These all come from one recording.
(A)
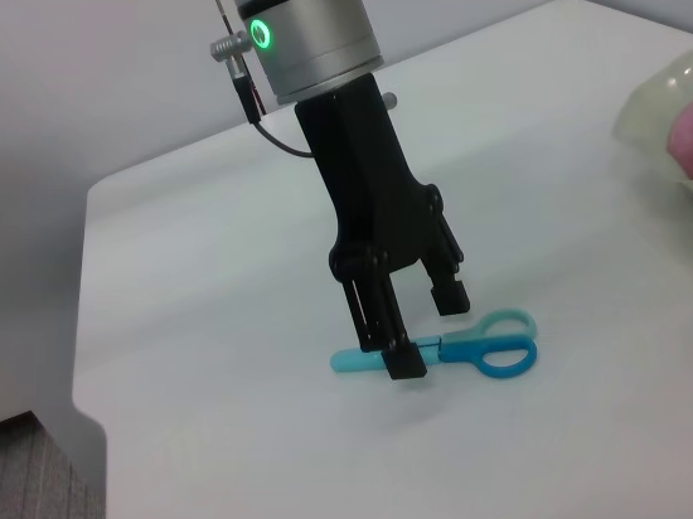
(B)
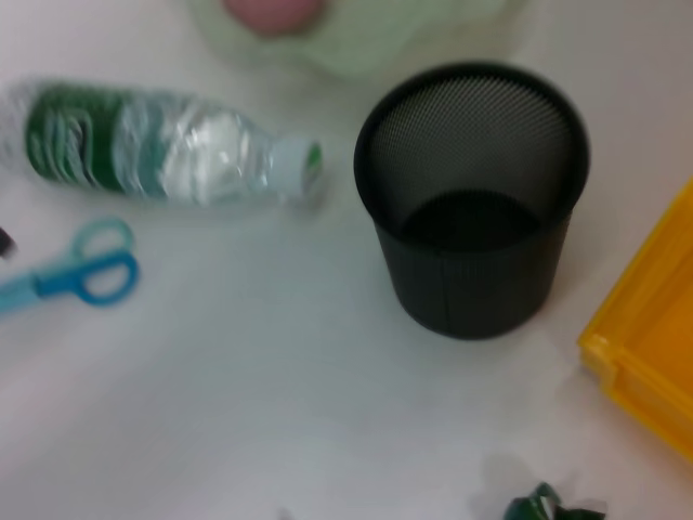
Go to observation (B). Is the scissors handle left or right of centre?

Left

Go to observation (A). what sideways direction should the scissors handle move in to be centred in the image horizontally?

Left

